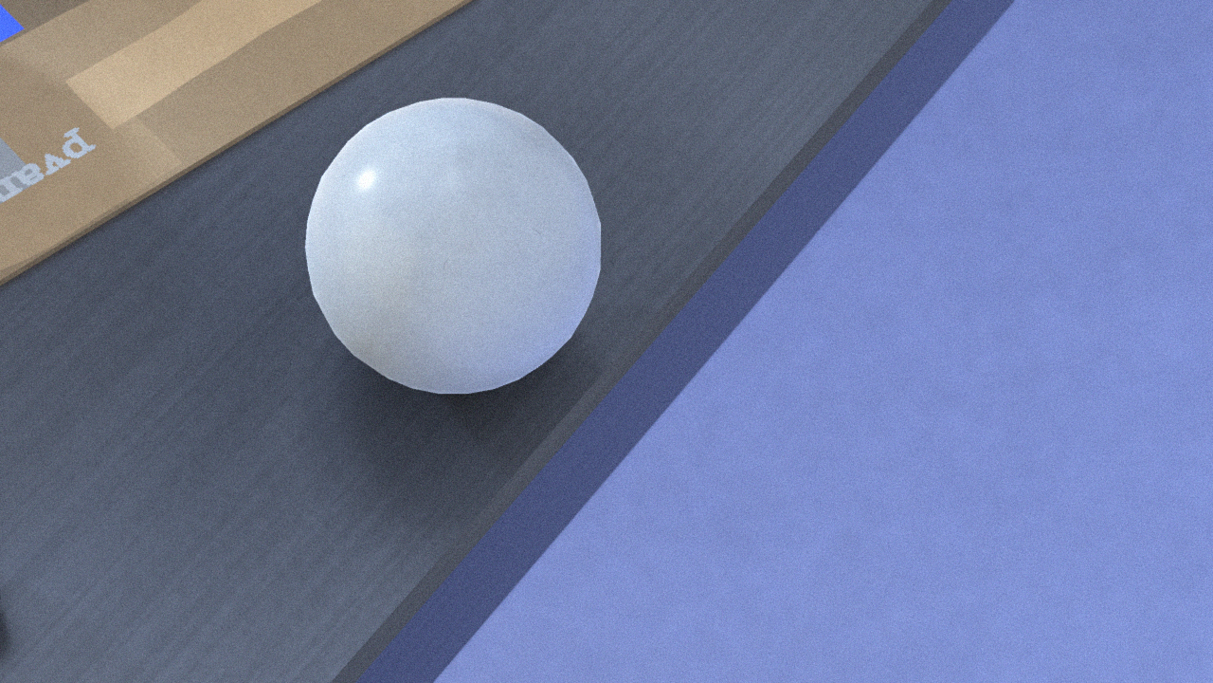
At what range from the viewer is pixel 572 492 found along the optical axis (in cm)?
37.0

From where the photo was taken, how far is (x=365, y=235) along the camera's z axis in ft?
1.077

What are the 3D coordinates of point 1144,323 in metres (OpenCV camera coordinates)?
(0.294, -0.010, 1.303)

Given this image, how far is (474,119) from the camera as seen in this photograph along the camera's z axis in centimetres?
33.4

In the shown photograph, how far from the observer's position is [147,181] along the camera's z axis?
1.242ft

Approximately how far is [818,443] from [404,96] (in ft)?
2.876

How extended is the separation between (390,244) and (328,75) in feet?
0.245

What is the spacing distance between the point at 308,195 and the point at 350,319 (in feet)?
0.165

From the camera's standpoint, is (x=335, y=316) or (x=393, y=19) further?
(x=393, y=19)

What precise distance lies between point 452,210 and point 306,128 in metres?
0.070

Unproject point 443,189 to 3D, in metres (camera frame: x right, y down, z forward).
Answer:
(-0.022, -0.021, 0.326)

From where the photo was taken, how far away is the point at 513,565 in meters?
0.363

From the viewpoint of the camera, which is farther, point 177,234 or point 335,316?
point 177,234

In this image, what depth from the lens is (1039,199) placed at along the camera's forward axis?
1352 millimetres

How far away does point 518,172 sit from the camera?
1.084 ft

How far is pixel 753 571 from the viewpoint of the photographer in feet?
3.954

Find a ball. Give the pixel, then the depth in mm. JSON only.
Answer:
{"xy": [453, 246], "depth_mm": 325}

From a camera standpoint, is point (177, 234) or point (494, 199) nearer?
point (494, 199)
